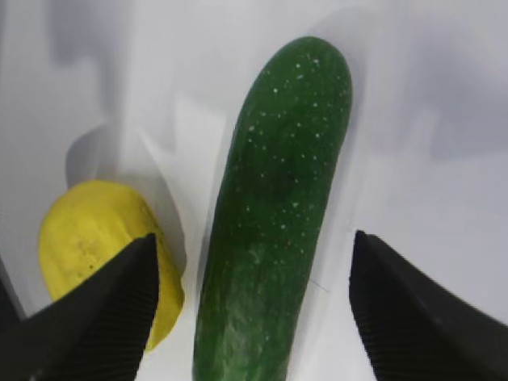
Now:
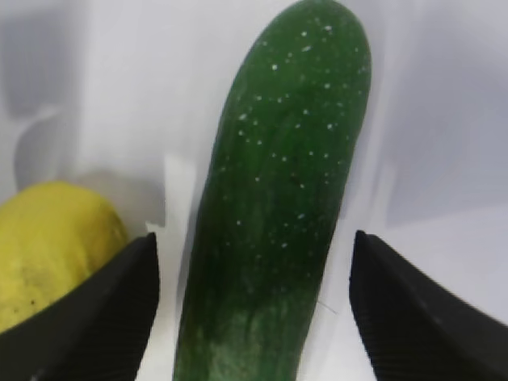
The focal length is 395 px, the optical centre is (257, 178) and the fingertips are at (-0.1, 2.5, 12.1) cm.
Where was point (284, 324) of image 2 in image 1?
[283, 289]
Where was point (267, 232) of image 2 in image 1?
[270, 216]
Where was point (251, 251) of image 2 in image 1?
[257, 230]
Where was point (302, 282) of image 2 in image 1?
[297, 257]
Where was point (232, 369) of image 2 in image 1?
[242, 324]
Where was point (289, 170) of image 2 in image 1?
[286, 169]
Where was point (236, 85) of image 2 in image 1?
[246, 103]
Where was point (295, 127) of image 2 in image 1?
[291, 136]
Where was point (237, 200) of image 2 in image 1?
[247, 191]
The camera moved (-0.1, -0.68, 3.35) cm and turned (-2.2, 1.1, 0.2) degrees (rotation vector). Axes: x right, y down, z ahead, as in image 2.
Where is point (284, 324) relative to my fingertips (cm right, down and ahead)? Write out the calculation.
In image 1: (283, 289)
Lens distortion: small
With the camera's turn undone = (283, 289) rotated by (2.2, -1.1, -0.2) degrees = (276, 273)
Parallax in y = 273 - 324 = -51 px
Pixels from centre = 273 - 178 = 95 px
Depth = (focal length · move down - pixels from centre · move ahead) / parallax = (395 · (-0.68) - 95 · 3.35) / (-51) = (-268.6 - 318.25) / (-51) = -586.85 / (-51) = 11.5 cm
Right of the camera = (x - centre x) · depth / focal length = (284 - 257) · 11.5 / 395 = 0.8 cm
Down from the camera = (y - centre y) · depth / focal length = (324 - 178) · 11.5 / 395 = 4.3 cm
From the fingertips = (right, down, depth) - fingertips = (0.8, 4.3, 11.5) - (-0.1, 2.5, 12.1) = (0.9, 1.8, -0.6) cm
Is that point where the fingertips would close? maybe
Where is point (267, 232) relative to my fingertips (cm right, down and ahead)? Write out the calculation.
In image 1: (270, 216)
Lens distortion: small
With the camera's turn undone = (270, 216) rotated by (2.2, -1.1, -0.2) degrees = (262, 201)
Parallax in y = 201 - 232 = -31 px
Pixels from centre = 201 - 178 = 23 px
Depth = (focal length · move down - pixels from centre · move ahead) / parallax = (395 · (-0.68) - 23 · 3.35) / (-31) = (-268.6 - 77.05) / (-31) = -345.65 / (-31) = 11.1 cm
Right of the camera = (x - centre x) · depth / focal length = (267 - 257) · 11.1 / 395 = 0.3 cm
Down from the camera = (y - centre y) · depth / focal length = (232 - 178) · 11.1 / 395 = 1.5 cm
From the fingertips = (right, down, depth) - fingertips = (0.3, 1.5, 11.1) - (-0.1, 2.5, 12.1) = (0.4, -1.0, -1.0) cm
Is that point where the fingertips would close? maybe
